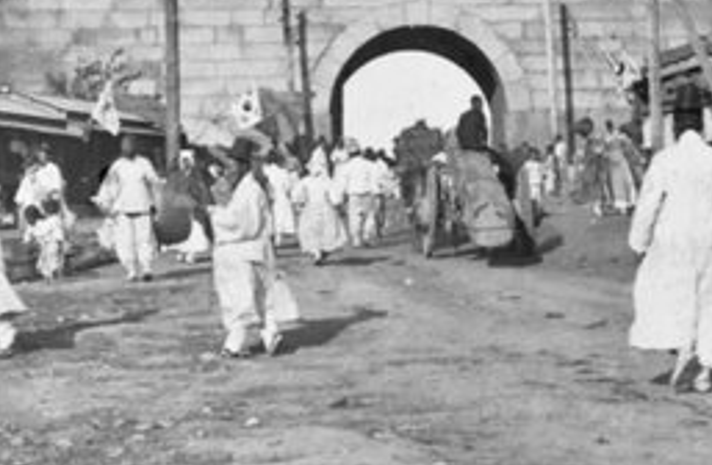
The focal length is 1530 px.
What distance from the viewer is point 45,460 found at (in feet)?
20.8

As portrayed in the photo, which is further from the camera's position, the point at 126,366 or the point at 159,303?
the point at 159,303

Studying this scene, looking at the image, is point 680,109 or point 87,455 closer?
point 87,455

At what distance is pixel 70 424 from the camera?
23.4 ft

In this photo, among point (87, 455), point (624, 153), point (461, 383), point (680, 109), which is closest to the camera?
point (87, 455)

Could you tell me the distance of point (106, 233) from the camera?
16687 mm

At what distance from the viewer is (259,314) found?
30.5 feet

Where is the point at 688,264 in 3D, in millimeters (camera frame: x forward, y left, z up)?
(7622, -1660, -160)

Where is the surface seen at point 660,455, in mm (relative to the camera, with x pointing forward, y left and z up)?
(6068, -1201, -876)

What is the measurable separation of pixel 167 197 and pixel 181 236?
628 millimetres

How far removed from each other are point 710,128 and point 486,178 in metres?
5.65

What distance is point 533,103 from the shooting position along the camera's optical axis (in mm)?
24986

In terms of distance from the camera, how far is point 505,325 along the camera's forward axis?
10.9 m

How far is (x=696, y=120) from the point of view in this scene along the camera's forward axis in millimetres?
8433

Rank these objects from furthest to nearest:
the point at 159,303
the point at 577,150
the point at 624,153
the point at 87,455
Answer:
the point at 577,150 → the point at 624,153 → the point at 159,303 → the point at 87,455

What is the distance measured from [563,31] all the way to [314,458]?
19647 millimetres

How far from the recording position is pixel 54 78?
24.7m

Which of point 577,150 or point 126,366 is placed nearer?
point 126,366

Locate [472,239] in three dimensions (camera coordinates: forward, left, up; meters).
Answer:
(15.98, -1.21, -0.07)

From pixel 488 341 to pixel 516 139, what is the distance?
1558 cm

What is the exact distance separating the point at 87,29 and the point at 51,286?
11.3 m

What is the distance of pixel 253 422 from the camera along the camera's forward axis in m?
7.02

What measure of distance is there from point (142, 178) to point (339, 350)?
5803 mm
